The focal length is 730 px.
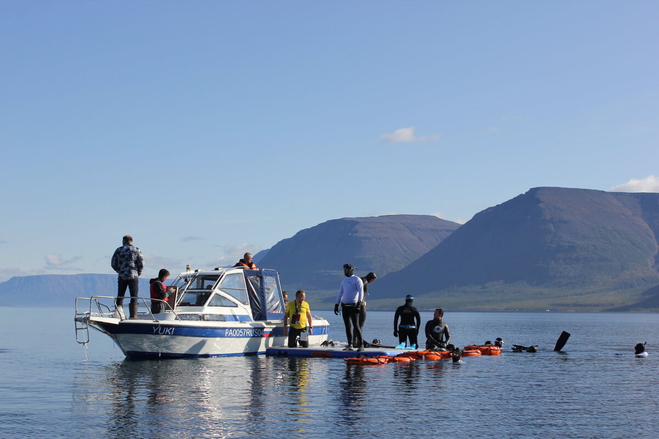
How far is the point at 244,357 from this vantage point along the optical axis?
85.5 ft

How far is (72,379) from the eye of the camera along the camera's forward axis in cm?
2030

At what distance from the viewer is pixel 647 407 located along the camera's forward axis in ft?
52.5

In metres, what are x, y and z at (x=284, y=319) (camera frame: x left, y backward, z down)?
(1.66, -27.16, 3.71)

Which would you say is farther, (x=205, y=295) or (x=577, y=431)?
(x=205, y=295)

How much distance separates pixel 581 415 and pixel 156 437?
27.6ft

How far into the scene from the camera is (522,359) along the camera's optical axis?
94.2ft

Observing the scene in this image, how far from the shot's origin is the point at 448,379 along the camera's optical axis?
20125 mm

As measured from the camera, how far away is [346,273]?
24.8 metres

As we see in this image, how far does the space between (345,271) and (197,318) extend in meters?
5.55

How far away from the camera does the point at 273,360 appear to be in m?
25.0

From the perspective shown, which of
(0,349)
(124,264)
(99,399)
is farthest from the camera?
(0,349)

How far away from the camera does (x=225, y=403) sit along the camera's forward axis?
15.3 meters

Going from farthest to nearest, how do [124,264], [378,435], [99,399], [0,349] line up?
1. [0,349]
2. [124,264]
3. [99,399]
4. [378,435]

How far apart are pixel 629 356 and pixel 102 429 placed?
2748 centimetres

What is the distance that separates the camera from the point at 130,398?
1570cm

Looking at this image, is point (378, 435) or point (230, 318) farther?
point (230, 318)

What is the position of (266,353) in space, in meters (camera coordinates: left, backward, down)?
(2.36, -27.31, 4.98)

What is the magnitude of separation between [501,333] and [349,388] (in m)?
57.5

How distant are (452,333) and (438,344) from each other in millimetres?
42004

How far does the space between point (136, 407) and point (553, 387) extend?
1089cm

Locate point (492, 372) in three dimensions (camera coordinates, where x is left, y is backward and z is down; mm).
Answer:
(-5088, -22906, 4779)
